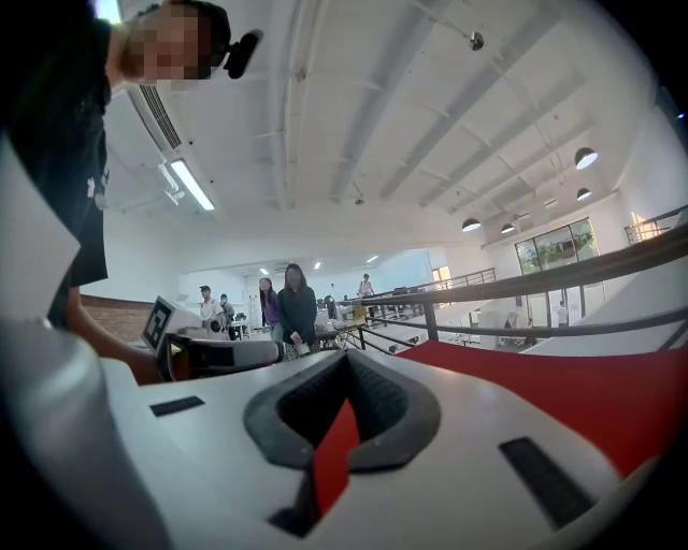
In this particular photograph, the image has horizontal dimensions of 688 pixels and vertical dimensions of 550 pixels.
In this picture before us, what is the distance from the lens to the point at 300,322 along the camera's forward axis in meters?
1.619

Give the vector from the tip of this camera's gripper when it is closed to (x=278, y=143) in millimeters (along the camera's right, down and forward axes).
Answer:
(-980, -1947, 1831)

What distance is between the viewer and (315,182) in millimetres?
3338

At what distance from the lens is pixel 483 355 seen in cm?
51.3

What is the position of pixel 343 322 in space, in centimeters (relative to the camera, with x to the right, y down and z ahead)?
(-2.4, 60.4, 182.3)

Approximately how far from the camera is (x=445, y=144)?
2.558m

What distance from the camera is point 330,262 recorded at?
514.4cm

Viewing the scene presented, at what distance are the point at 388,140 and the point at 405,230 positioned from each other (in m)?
2.814

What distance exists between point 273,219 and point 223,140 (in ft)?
7.104

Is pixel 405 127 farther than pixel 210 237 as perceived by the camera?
No

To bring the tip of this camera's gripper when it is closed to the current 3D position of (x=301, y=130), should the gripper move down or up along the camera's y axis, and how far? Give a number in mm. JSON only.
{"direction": "up", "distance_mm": 2085}

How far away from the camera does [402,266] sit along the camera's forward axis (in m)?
5.620

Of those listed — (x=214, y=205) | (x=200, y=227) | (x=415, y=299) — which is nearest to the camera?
(x=415, y=299)

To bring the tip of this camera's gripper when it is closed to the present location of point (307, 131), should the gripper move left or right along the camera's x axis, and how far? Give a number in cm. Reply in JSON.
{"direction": "left", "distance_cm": 58.8}

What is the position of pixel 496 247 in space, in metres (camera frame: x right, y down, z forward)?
(6.161, -0.951, 5.184)

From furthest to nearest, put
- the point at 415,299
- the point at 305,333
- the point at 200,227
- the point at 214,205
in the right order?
the point at 200,227, the point at 214,205, the point at 305,333, the point at 415,299

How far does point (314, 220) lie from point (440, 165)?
3476mm

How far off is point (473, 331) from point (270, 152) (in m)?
3.371

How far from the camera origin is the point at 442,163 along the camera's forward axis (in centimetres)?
316.5

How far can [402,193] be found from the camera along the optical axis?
4373mm

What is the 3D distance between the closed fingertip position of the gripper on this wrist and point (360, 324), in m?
1.833

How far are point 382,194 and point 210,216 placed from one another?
4.622 meters

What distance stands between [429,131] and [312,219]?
3.265 metres

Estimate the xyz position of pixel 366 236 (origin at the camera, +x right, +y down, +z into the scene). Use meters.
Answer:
(0.570, -0.946, 4.421)

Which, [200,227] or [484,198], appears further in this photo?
[484,198]

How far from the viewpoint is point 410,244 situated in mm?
4802

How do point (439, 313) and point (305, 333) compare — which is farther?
point (439, 313)
